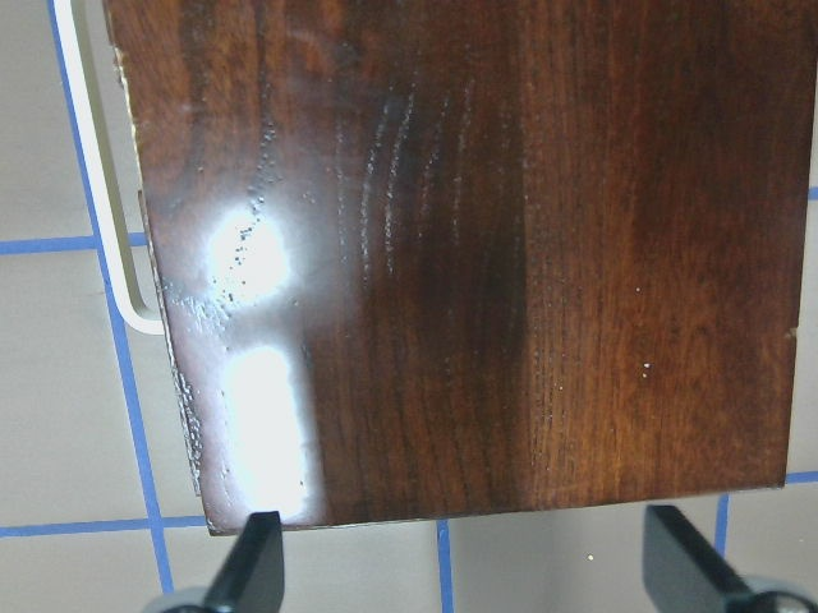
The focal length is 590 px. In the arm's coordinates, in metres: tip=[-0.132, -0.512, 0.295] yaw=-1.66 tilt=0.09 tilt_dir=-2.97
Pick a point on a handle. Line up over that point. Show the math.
Handle: pixel (72, 26)
Going straight down, the gripper lands at: (437, 400)
Gap right in the image ~ -0.155 m
Gap up in the image ~ 0.163 m
Image right, in the arm's axes = (cos(yaw), sin(yaw)) = (cos(-1.66), sin(-1.66)) = (-0.089, -0.996)
Image up, in the arm's axes = (-sin(yaw), cos(yaw)) = (0.996, -0.089)
Move = gap right * image right + gap up * image up = -0.155 * (-0.089, -0.996) + 0.163 * (0.996, -0.089) = (0.176, 0.140) m
Goal = tip + move = (-0.132, -0.512) + (0.176, 0.140) = (0.044, -0.372) m
Length of the move = sqrt(0.176**2 + 0.140**2) = 0.225 m
Lined up before moving (within 0.02 m)? 0.225 >= 0.02, so no
